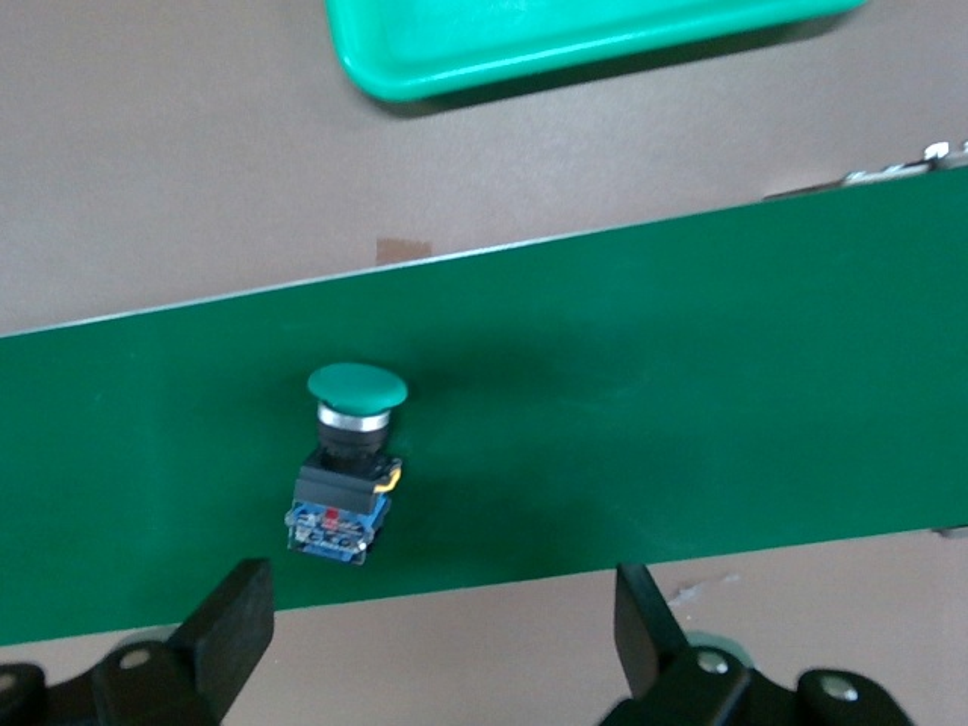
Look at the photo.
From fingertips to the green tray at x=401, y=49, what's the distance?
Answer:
roughly 24.9 cm
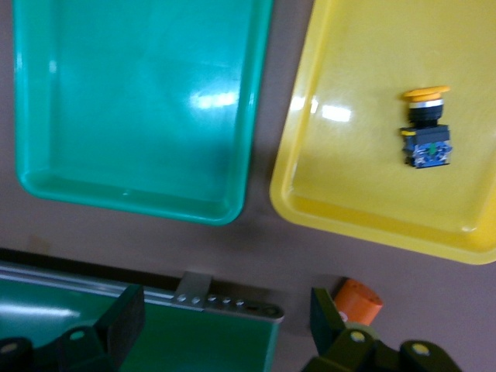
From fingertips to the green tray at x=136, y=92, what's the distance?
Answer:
roughly 25.7 cm
